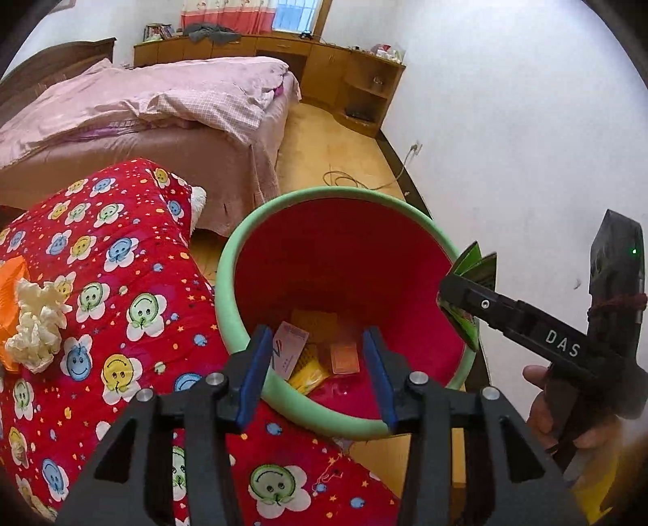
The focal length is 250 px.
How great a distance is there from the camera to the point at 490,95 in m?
0.723

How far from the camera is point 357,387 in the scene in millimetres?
344

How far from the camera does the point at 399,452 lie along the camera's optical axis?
22.96 inches

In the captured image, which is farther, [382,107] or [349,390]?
[382,107]

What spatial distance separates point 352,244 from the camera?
312 millimetres

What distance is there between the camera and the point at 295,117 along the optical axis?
79.36 inches

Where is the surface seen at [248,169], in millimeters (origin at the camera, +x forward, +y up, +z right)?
(648, 277, -206)

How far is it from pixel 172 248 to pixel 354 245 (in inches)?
8.41

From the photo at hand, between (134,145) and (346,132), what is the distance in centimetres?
193.1

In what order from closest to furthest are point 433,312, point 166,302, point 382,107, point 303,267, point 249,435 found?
point 249,435 < point 166,302 < point 433,312 < point 303,267 < point 382,107

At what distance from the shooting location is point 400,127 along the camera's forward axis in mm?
1635

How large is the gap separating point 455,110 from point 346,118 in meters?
1.329

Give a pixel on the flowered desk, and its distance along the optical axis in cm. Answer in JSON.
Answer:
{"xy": [122, 308], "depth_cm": 14.3}

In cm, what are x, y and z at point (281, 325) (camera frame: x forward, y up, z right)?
(38.3, -9.1, -6.2)

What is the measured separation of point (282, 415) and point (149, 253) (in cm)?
16.4

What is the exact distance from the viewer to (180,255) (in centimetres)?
18.9

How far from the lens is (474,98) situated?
839 millimetres

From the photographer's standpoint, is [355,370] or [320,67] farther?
[320,67]
